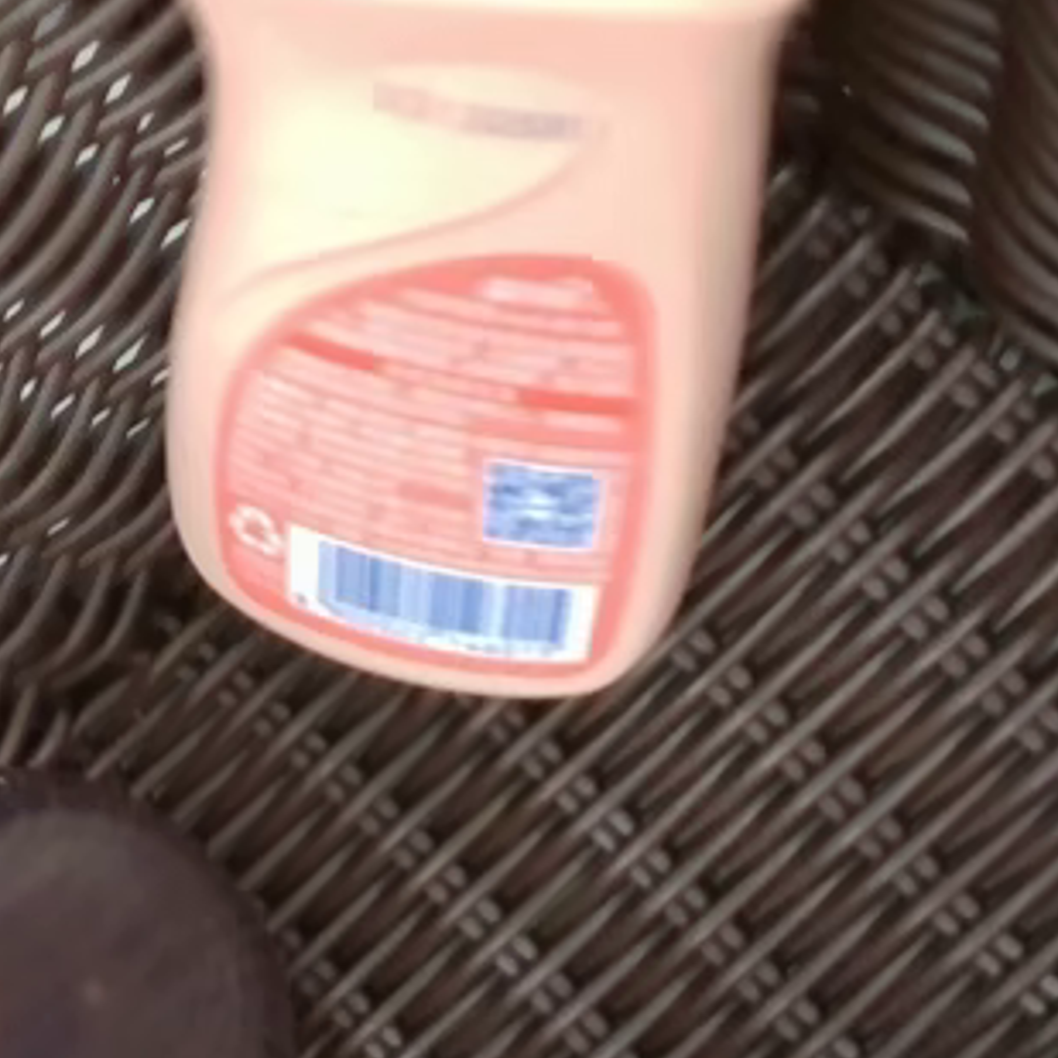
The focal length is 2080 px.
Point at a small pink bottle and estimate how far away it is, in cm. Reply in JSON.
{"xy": [491, 35], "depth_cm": 15.7}
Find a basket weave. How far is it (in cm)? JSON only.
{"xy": [751, 987], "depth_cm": 23.7}
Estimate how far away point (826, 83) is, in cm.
21.5
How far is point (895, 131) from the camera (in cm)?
21.1
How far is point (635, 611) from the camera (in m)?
0.20
